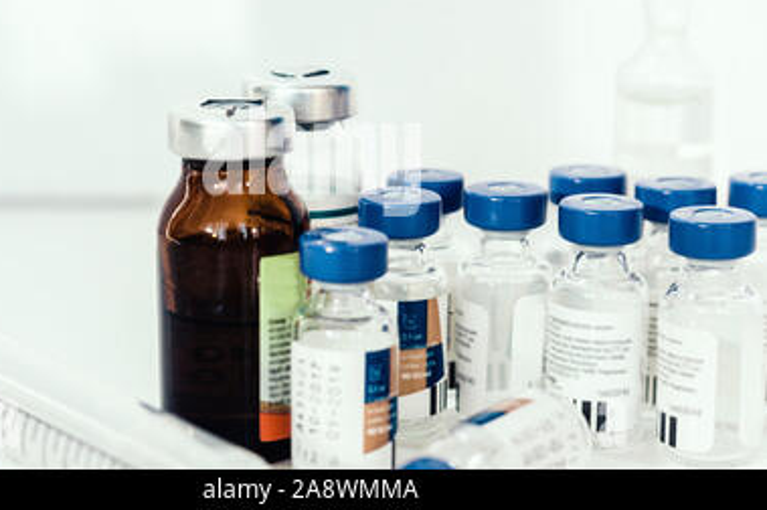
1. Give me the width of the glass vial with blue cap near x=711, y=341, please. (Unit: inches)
0.7 inches.
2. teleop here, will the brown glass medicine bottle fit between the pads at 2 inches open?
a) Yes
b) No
a
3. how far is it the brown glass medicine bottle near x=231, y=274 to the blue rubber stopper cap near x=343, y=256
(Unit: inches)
0.9 inches.
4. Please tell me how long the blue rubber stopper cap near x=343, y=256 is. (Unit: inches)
0.5 inches.
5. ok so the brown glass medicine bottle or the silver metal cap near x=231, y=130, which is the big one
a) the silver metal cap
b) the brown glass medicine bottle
b
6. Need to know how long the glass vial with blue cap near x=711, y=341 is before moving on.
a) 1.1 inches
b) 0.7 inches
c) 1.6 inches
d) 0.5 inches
c
